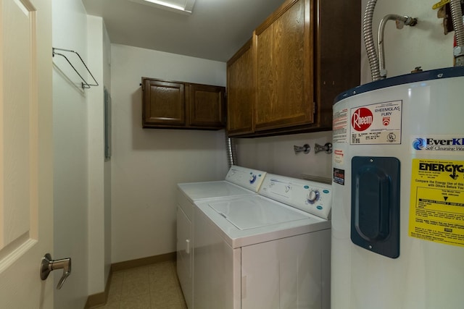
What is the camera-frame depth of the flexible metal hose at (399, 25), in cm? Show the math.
Edge pixels: (415, 17), (381, 76)
Actual size parallel to the image plane ≈ 29.3 cm
Apparent size = √((415 - 381)² + (76 - 17)²) = 68 px
Focal length ≈ 200 px
Distance = focal length · actual size / apparent size = 200 · 29.3 / 68 = 86.2 cm
